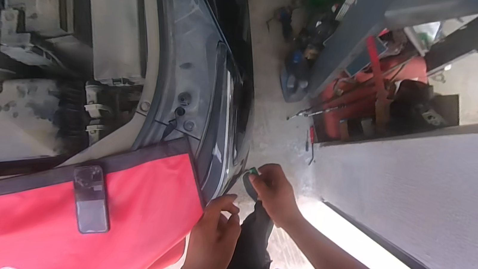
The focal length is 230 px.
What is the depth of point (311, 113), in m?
1.242
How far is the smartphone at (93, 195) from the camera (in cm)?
57.0
